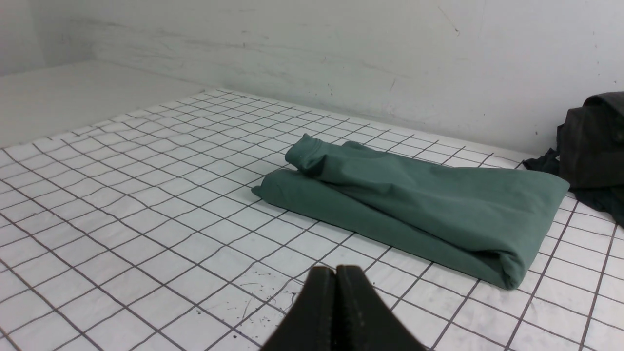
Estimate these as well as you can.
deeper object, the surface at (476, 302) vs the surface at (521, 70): the surface at (521, 70)
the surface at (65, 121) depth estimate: 81.4 cm
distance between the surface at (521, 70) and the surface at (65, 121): 79.4 cm
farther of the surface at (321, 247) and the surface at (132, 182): the surface at (132, 182)
